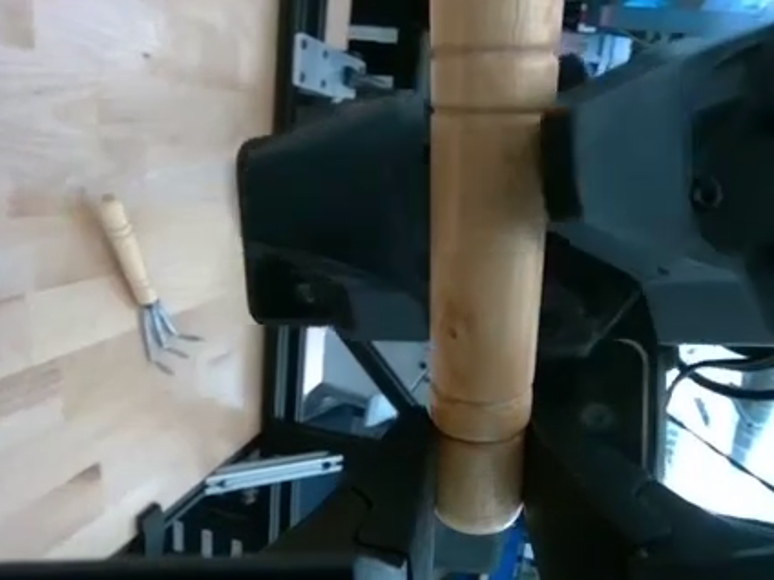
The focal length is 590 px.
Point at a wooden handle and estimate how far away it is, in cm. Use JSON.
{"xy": [491, 24], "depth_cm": 6.8}
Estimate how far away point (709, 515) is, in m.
0.065
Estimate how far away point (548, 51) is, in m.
0.071
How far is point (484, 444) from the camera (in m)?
0.095
